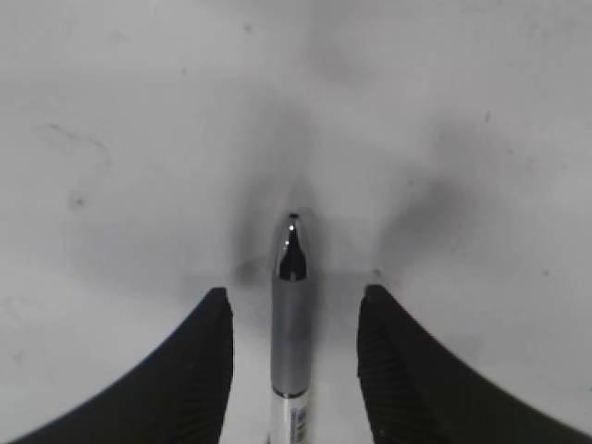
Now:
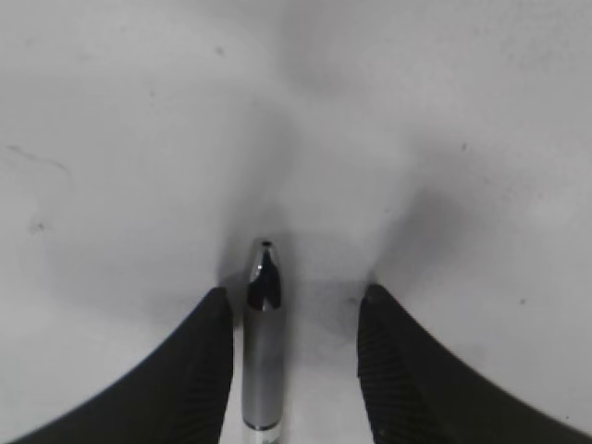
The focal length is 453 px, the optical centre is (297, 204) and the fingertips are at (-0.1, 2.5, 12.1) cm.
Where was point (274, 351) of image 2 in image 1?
[301, 321]
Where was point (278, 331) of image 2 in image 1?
[305, 302]
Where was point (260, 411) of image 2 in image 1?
[288, 379]
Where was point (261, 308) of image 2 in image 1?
[290, 278]
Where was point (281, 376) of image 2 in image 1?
[308, 346]
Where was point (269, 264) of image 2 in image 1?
[295, 237]
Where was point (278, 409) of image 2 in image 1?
[306, 379]
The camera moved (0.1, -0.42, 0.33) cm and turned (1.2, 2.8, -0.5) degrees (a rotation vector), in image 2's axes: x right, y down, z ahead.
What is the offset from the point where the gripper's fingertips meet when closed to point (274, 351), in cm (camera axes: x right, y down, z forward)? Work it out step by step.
Match in image 1: (301, 321)
Lens distortion: small
With the camera's turn undone = (301, 321) rotated by (-1.2, -2.8, 0.5) degrees = (278, 331)
Parallax in y = 331 - 351 = -20 px
Pixels from centre = 331 - 204 = 127 px
Depth = (focal length × move down - pixels from centre × move ahead) / parallax = (453 × (-0.42) - 127 × 0.33) / (-20) = (-190.26 - 41.91) / (-20) = -232.17 / (-20) = 11.6 cm
Right of the camera = (x - centre x) × depth / focal length = (274 - 297) × 11.6 / 453 = -0.6 cm
Down from the camera = (y - centre y) × depth / focal length = (351 - 204) × 11.6 / 453 = 3.8 cm
From the fingertips = (right, down, depth) - fingertips = (-0.6, 3.8, 11.6) - (-0.1, 2.5, 12.1) = (-0.5, 1.3, -0.5) cm
Would closing now pinch that exact spot? yes
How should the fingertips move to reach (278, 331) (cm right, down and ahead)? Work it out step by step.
Match in image 1: (305, 302)
Lens distortion: small
With the camera's turn undone = (305, 302) rotated by (-1.2, -2.8, 0.5) degrees = (282, 312)
Parallax in y = 312 - 331 = -19 px
Pixels from centre = 312 - 204 = 108 px
Depth = (focal length × move down - pixels from centre × move ahead) / parallax = (453 × (-0.42) - 108 × 0.33) / (-19) = (-190.26 - 35.64) / (-19) = -225.9 / (-19) = 11.9 cm
Right of the camera = (x - centre x) × depth / focal length = (278 - 297) × 11.9 / 453 = -0.5 cm
Down from the camera = (y - centre y) × depth / focal length = (331 - 204) × 11.9 / 453 = 3.3 cm
From the fingertips = (right, down, depth) - fingertips = (-0.5, 3.3, 11.9) - (-0.1, 2.5, 12.1) = (-0.4, 0.8, -0.2) cm
Would closing now pinch that exact spot? yes
